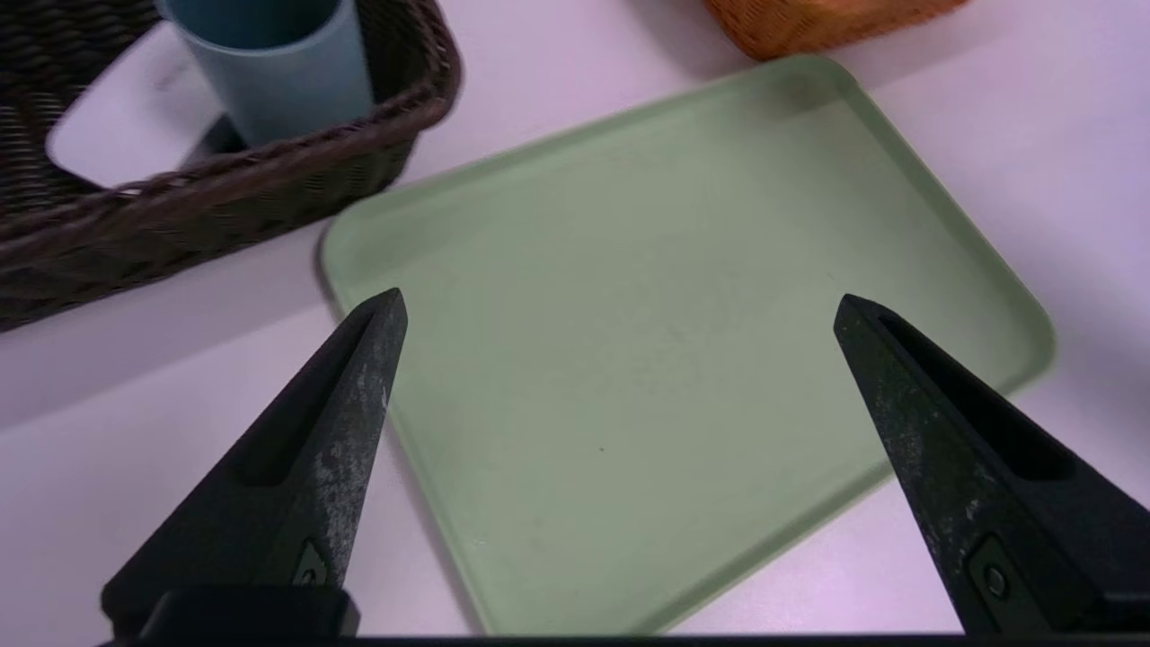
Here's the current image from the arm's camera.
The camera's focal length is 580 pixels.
**Question:** Do you know how wide the light green tray is? Round it. Tell me briefly.
**Answer:** It measures about 28 cm.

**Question:** From the camera's point of view, which is nearer: the blue-grey cup or the light green tray? Tell me briefly.
**Answer:** The blue-grey cup is closer.

